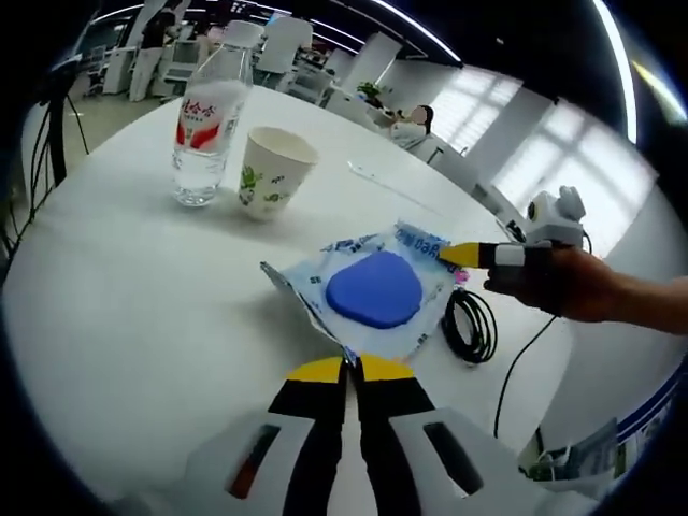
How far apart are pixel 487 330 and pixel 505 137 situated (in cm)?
338.9

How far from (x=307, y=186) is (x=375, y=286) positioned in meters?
0.199

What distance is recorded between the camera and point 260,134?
0.187 metres

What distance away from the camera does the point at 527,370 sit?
12.23 inches

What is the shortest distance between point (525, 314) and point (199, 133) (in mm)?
763

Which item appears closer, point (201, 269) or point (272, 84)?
point (201, 269)

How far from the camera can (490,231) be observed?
2.977 ft

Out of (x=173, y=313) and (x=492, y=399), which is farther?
(x=492, y=399)

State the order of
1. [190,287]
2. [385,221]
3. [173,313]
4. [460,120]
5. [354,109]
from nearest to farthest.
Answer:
[173,313] → [190,287] → [385,221] → [354,109] → [460,120]

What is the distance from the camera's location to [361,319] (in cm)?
16.6

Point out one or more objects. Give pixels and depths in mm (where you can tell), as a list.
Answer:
- paper cup [273,172]: 179 mm
- white table [129,301]
- black coiled cable [470,326]
- water bottle [206,124]

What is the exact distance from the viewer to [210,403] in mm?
98

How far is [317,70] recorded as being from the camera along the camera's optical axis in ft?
7.119

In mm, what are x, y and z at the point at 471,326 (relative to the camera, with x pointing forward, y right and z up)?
(301, 182, -107)

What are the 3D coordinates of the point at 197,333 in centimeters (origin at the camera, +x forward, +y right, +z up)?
(12.3, -10.6, -5.3)

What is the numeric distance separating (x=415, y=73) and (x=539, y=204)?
654.3 cm

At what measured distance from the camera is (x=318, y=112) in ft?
2.356

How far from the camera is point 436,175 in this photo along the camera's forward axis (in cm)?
102.1
